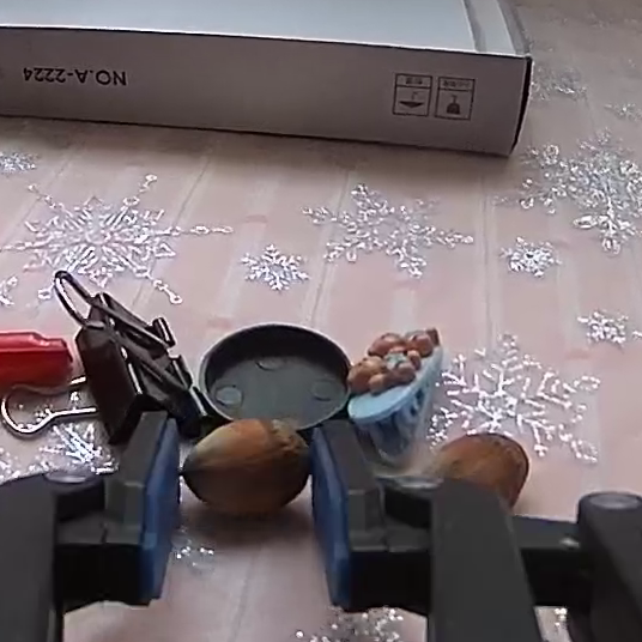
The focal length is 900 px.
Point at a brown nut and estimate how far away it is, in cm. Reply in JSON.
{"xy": [248, 467], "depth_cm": 14.7}
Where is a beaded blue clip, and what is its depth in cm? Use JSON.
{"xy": [400, 400], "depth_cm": 17.5}
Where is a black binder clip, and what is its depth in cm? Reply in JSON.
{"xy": [134, 359], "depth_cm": 18.0}
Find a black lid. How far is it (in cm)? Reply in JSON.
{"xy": [274, 377], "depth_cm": 19.4}
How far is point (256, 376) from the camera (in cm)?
19.4
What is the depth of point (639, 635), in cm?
6.4
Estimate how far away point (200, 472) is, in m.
0.15
